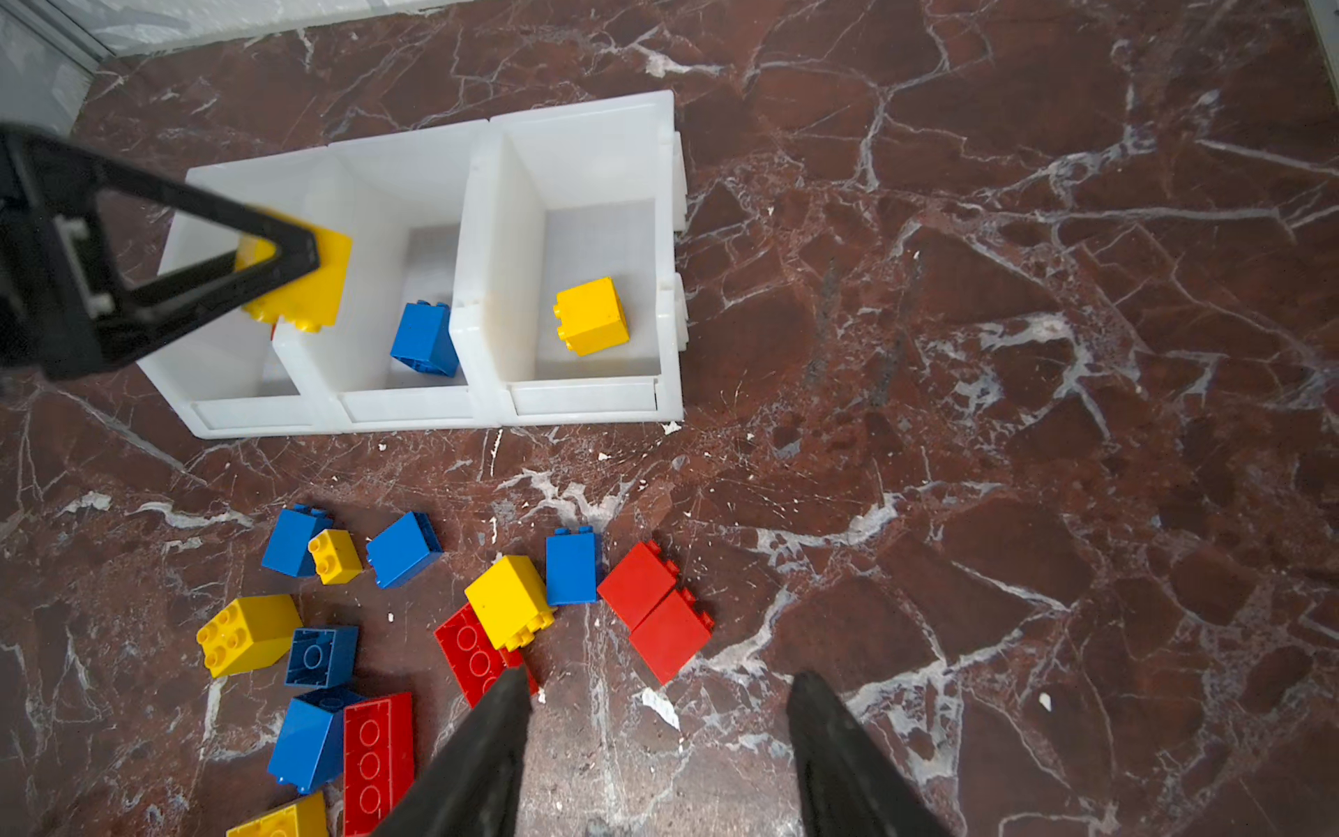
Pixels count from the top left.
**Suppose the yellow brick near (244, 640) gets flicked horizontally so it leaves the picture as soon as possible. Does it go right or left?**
left

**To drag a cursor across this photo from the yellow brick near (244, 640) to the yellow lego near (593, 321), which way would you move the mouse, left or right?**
right

